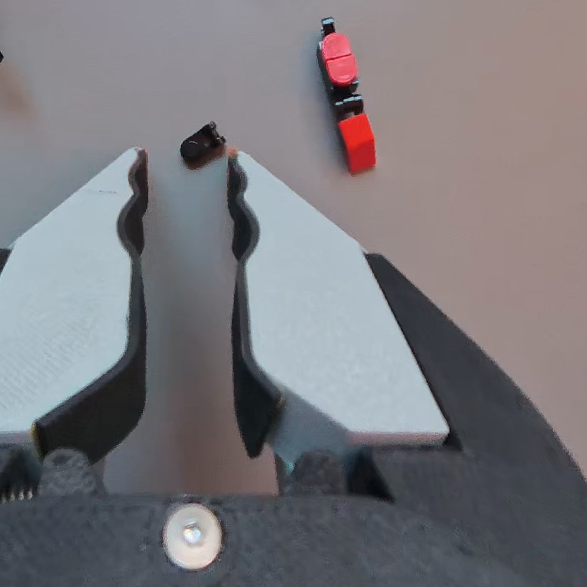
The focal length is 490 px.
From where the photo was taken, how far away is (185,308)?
0.522 feet

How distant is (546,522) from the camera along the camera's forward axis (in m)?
0.07

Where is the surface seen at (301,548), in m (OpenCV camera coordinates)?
(0.000, 0.024, 0.056)

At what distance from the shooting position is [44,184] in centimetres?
14.6

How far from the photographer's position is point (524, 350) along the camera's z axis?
0.17m

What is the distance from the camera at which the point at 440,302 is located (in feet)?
0.54

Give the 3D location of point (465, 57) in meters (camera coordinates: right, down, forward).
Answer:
(0.050, -0.073, 0.151)

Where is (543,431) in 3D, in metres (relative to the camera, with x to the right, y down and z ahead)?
(0.031, 0.016, 0.077)

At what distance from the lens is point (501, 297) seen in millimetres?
167

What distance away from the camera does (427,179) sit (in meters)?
0.16

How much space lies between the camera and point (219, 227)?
6.08 inches

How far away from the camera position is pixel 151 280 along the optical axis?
15.6 cm
